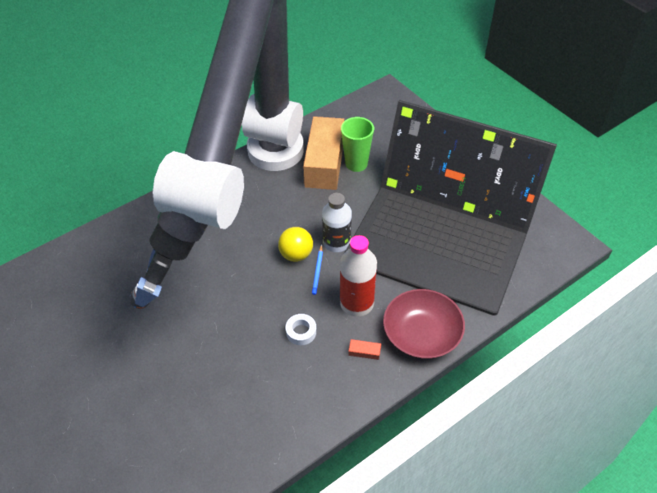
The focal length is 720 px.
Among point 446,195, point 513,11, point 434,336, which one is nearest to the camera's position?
point 434,336

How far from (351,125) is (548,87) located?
4.403ft

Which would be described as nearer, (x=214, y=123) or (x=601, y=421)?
(x=214, y=123)

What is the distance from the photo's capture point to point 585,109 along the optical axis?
2482mm

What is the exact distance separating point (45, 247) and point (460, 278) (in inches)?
32.09

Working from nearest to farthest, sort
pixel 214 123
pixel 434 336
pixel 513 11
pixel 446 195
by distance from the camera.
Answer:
pixel 214 123, pixel 434 336, pixel 446 195, pixel 513 11

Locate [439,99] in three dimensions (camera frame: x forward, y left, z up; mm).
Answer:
(2636, -410, 540)

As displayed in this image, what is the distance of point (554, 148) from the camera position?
1.319 metres

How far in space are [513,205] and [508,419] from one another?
751 mm

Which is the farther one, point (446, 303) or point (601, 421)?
point (446, 303)

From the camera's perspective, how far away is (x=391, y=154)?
1454 millimetres

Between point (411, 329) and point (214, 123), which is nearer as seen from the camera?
point (214, 123)

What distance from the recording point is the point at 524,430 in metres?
0.802

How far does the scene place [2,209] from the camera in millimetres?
2321

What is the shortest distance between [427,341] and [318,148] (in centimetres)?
47.8

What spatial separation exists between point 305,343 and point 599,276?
1.210m

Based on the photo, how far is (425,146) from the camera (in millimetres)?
1417

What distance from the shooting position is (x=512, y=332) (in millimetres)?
2012

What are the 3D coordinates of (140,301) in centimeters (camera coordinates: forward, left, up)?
(109.0, 28.6, -8.3)

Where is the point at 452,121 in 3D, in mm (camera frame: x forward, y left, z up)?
(1373, -237, 240)

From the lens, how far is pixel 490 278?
4.422ft

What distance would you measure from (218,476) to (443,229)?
25.01 inches

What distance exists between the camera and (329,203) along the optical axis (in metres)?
1.324
